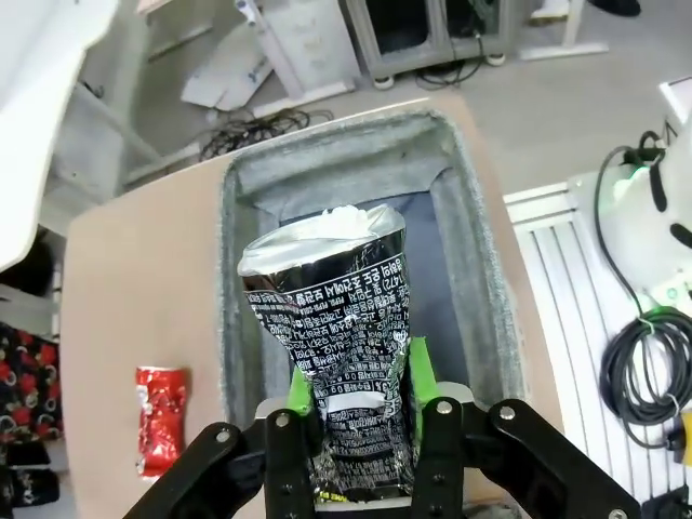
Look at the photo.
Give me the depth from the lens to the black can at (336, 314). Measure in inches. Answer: 4.3
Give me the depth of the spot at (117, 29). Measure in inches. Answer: 63.1
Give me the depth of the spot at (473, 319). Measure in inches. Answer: 13.1
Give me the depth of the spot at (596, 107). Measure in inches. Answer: 49.5
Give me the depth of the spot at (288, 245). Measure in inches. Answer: 4.3
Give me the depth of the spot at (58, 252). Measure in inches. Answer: 64.9
